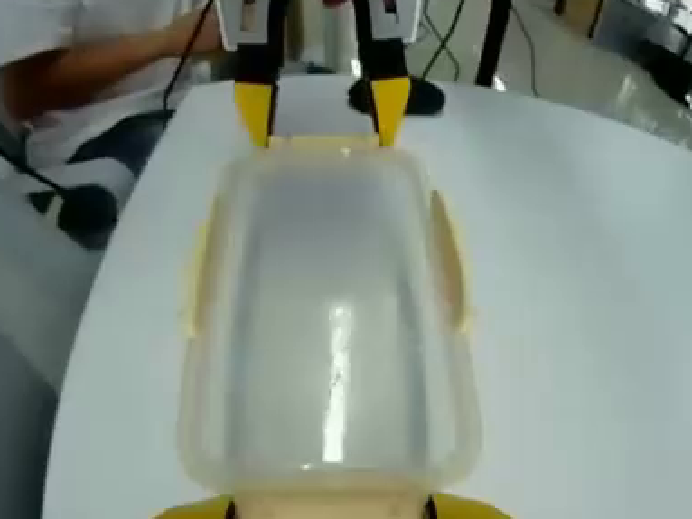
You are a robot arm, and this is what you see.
[INFO] closest between the point at (279, 20) and the point at (627, 147): The point at (279, 20)
[INFO] the point at (96, 425) depth: 7.2 in
[INFO] range to the point at (55, 340): 8.9 in
[INFO] the point at (504, 449) z-depth: 7.3 in
[INFO] lens-to-point at (412, 78) distance: 15.0 in
